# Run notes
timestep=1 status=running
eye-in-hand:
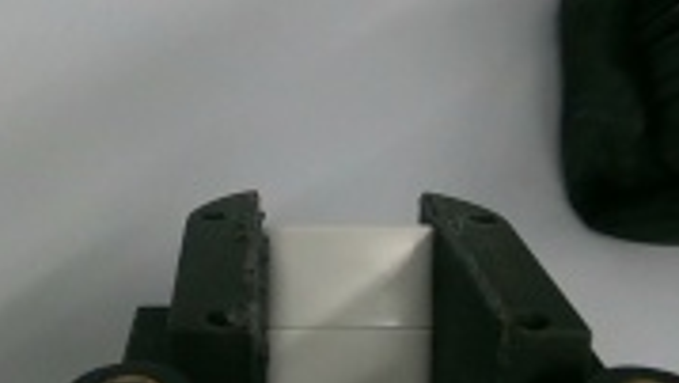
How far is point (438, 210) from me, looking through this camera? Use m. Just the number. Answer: 0.107
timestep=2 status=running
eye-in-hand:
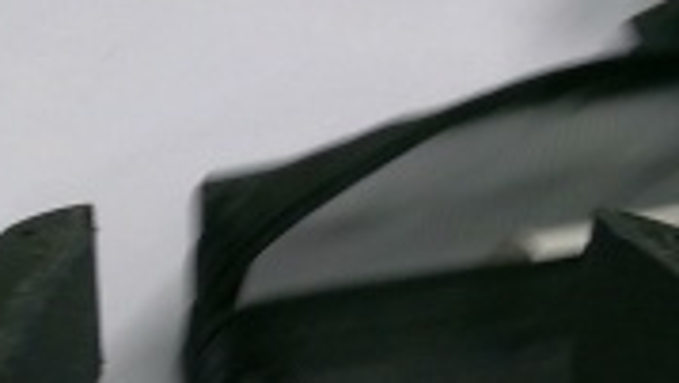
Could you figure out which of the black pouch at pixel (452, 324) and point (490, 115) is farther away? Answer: point (490, 115)
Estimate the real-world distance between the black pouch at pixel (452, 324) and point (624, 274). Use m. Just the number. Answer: 0.054
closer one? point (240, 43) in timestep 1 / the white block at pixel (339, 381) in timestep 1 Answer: white block at pixel (339, 381) in timestep 1
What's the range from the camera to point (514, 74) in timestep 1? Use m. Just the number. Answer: 0.179
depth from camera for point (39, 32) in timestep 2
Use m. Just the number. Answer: 0.296
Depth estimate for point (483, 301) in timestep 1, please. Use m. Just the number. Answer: 0.083
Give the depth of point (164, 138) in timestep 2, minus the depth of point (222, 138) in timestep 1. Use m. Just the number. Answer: 0.104
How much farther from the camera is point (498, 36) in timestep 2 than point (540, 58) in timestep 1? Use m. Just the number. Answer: 0.153
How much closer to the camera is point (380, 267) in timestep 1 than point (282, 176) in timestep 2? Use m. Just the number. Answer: 0.066
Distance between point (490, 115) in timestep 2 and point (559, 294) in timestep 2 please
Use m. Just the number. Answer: 0.056
